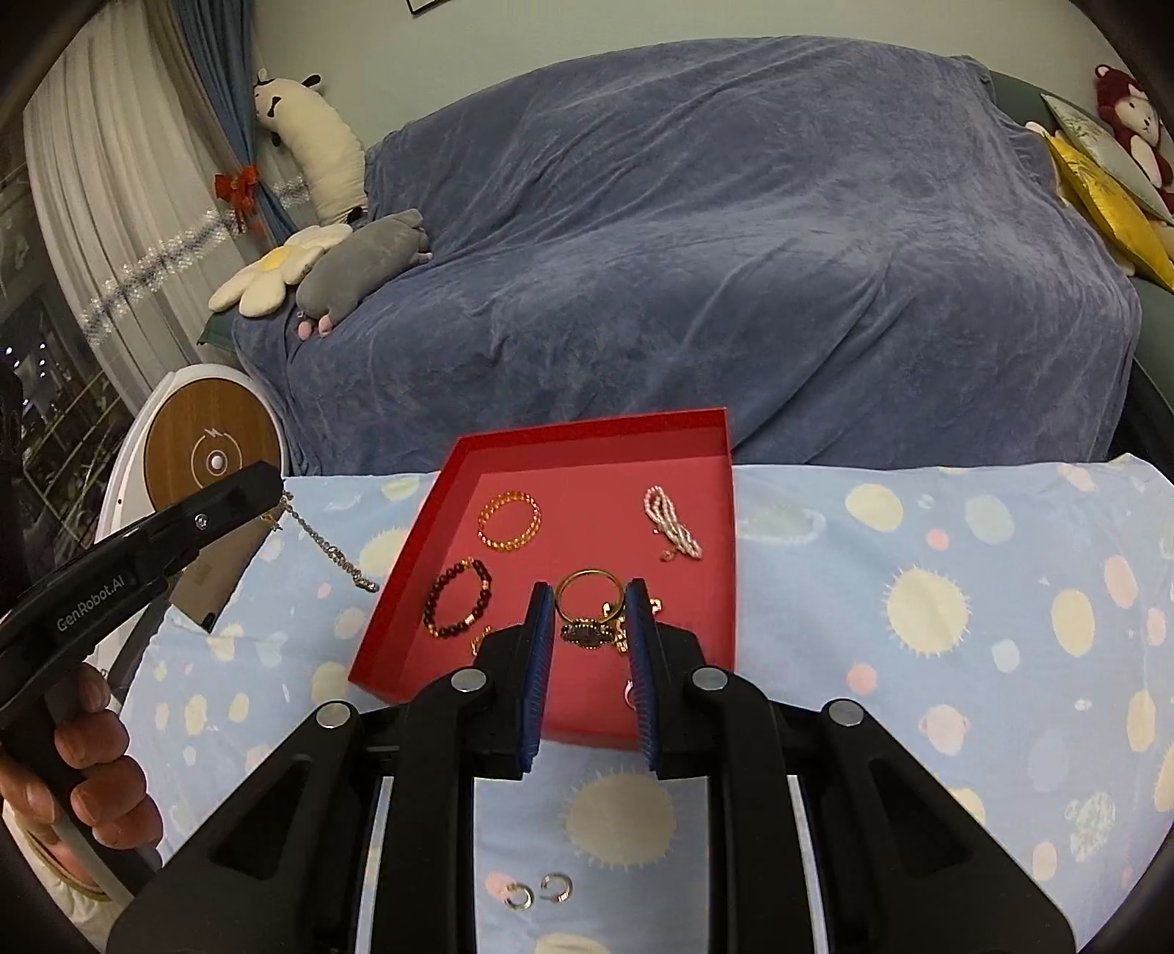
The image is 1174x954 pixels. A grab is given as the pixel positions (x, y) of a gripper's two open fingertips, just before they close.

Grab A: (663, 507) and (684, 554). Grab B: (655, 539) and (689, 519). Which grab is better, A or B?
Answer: B

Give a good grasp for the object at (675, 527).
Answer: [[650, 541], [694, 517]]

